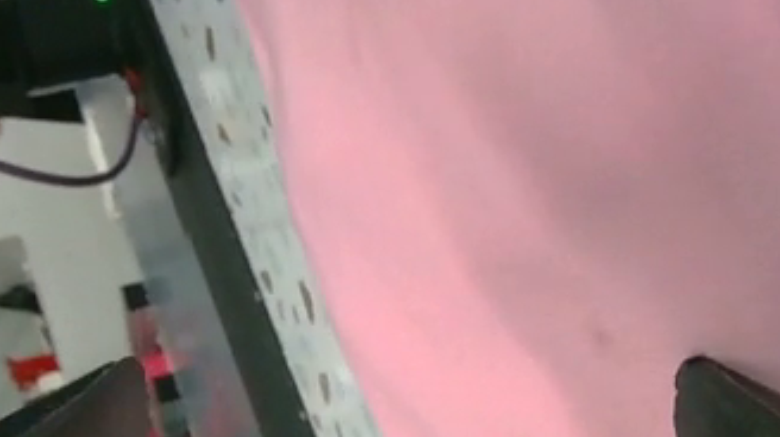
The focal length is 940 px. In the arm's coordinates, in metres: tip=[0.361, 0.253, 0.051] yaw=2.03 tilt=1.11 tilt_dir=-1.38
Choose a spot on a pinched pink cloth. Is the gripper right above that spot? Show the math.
Pinched pink cloth: pixel (609, 127)
Going straight down, the gripper lands at: (586, 321)
Error right in the picture ≈ 0.001 m
Error up in the picture ≈ 0.038 m
Picture right, in the arm's axes = (cos(yaw), sin(yaw)) = (cos(2.03), sin(2.03)) = (-0.443, 0.896)
Picture up, in the arm's axes = (-sin(yaw), cos(yaw)) = (-0.896, -0.443)
Move = error right × picture right + error up × picture up = 0.001 × (-0.443, 0.896) + 0.038 × (-0.896, -0.443) = (-0.034, -0.016) m
Target = tip + move = (0.361, 0.253) + (-0.034, -0.016) = (0.327, 0.237) m
Length of the move = √((-0.034)² + (-0.016)²) = 0.038 m
Lined up (within 0.02 m)? 0.038 ≥ 0.02, so no
